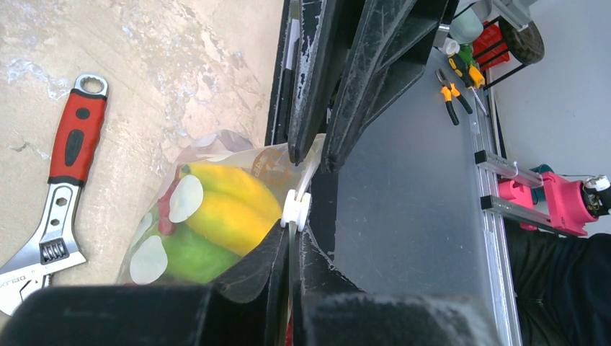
Can you tell how far the banana at column 225, row 220 is from the camera (centimeters)? A rough figure will do.
21 cm.
Is the banana at column 225, row 220 sitting left or right of the fingertips?
Left.
